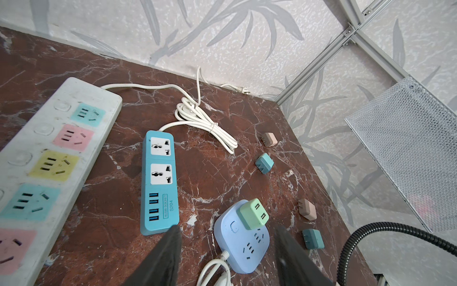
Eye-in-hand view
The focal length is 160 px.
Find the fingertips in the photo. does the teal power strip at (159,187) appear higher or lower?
Higher
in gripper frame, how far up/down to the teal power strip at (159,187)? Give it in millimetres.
Down by 87 millimetres
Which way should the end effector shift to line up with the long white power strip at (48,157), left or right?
Left
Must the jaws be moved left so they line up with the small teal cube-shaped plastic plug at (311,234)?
No
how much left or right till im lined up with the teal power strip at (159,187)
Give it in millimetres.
Left by 106 millimetres
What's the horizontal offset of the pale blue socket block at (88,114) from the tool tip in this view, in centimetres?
Left by 21.5 centimetres
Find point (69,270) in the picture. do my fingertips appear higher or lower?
Higher
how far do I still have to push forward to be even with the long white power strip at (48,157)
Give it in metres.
About 0.112 metres
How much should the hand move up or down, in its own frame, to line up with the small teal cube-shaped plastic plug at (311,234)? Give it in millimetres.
Down by 294 millimetres
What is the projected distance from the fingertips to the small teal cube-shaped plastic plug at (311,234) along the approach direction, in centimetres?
About 20.3 centimetres
